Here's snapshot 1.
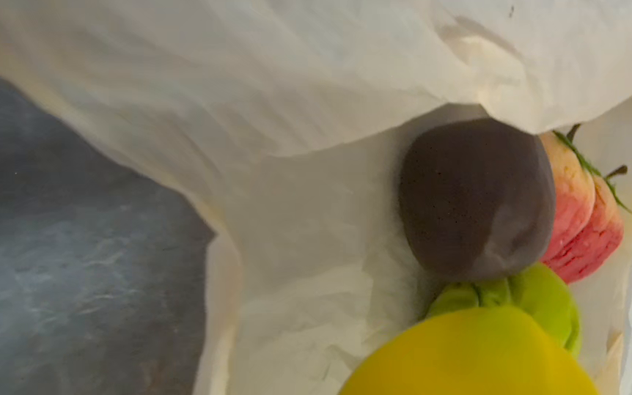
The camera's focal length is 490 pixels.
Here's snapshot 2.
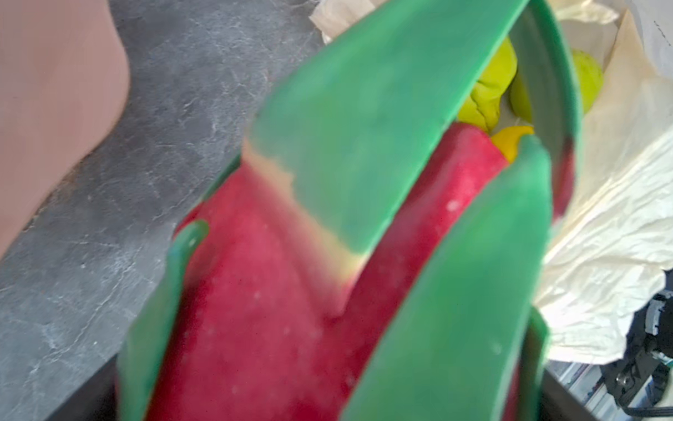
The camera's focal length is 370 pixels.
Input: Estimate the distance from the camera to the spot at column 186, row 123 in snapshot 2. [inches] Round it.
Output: 8 inches.
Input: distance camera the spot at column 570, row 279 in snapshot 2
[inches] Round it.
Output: 7 inches.
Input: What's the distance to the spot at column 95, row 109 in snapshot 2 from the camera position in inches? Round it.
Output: 6 inches.
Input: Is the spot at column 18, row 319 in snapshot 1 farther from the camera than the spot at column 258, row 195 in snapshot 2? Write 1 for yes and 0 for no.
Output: 1
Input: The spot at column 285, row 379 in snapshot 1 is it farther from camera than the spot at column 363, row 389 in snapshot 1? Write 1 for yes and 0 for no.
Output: 1
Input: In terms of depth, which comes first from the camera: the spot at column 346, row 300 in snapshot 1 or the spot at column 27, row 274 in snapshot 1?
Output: The spot at column 27, row 274 in snapshot 1.
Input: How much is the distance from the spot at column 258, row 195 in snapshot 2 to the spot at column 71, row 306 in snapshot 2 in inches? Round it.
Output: 8 inches.
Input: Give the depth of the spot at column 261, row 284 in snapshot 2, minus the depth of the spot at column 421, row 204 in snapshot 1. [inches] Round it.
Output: -5 inches.
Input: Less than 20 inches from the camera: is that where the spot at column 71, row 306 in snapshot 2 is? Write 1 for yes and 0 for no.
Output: 1
